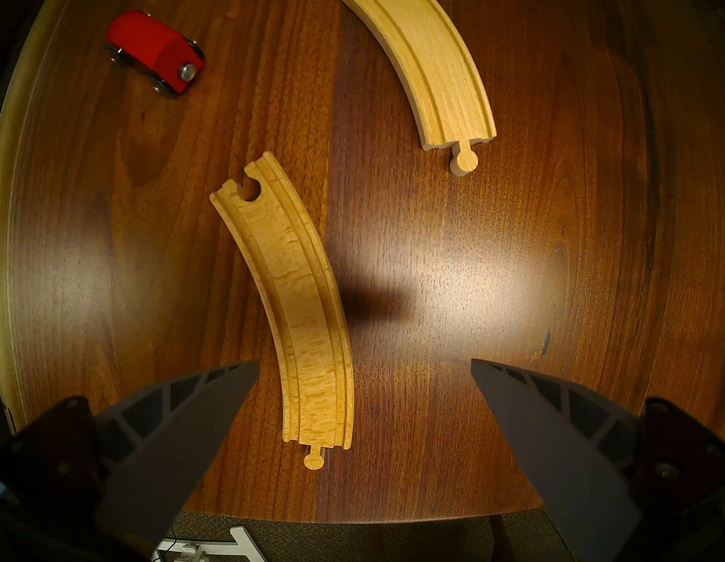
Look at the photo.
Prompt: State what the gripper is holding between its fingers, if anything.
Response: The gripper is holding nothing; its fingers are open and apart.

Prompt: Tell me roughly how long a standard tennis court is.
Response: A standard tennis court is about 23.8 metres (78 feet) long.

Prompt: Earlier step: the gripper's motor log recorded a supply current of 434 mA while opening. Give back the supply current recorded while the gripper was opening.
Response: 434 mA

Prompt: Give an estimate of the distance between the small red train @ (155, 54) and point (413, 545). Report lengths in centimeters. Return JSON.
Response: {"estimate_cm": 154.9}

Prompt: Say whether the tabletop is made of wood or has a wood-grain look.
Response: Yes, the tabletop has a visible wood grain.

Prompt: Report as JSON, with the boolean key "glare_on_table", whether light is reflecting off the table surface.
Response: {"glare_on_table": true}

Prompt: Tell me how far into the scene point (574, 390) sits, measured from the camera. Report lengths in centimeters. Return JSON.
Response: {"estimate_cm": 7.4}

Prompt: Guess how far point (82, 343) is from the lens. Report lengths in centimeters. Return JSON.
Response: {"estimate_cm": 16.7}

